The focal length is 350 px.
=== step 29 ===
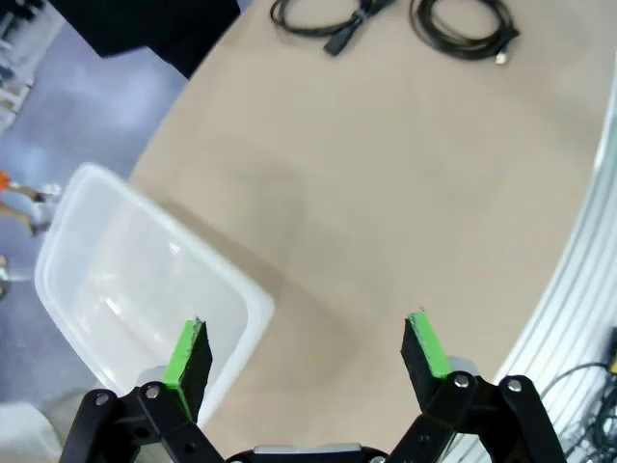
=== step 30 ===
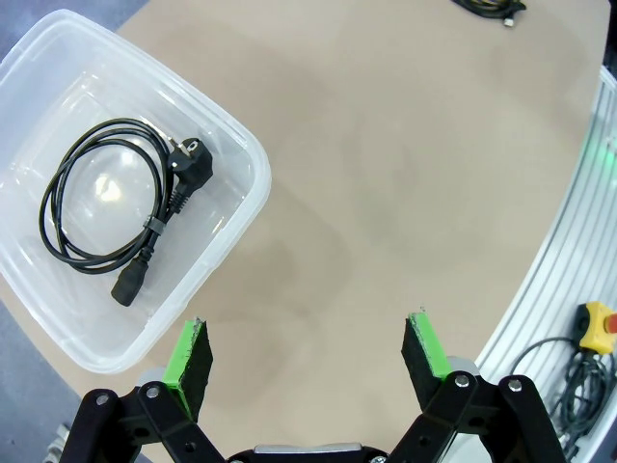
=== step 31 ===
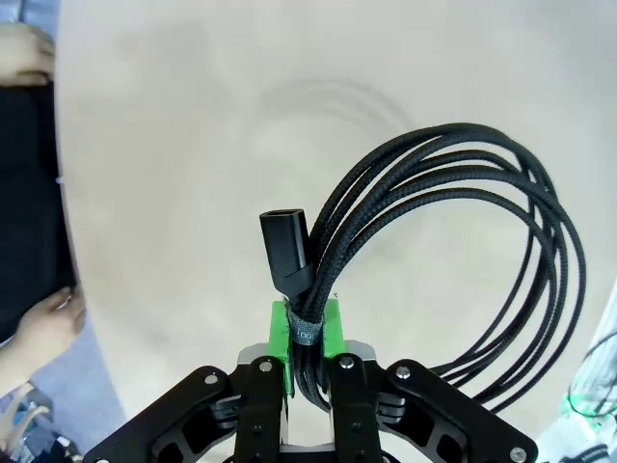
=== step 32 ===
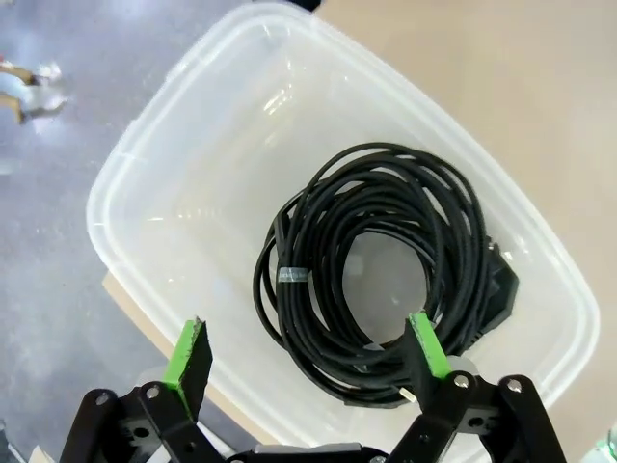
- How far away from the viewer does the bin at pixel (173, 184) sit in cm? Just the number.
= 27.5
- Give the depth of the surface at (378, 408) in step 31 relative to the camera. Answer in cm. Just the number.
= 10.2
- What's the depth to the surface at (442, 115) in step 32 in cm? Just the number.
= 17.8
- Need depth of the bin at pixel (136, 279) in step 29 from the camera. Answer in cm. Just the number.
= 47.6
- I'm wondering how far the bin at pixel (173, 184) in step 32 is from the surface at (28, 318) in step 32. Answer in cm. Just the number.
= 199.9
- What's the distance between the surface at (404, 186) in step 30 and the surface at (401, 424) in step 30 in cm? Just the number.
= 25.1
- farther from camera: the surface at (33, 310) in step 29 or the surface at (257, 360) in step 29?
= surface at (33, 310) in step 29
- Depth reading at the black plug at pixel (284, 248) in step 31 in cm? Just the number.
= 12.5
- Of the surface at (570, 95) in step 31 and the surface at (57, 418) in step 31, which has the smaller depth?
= surface at (570, 95) in step 31
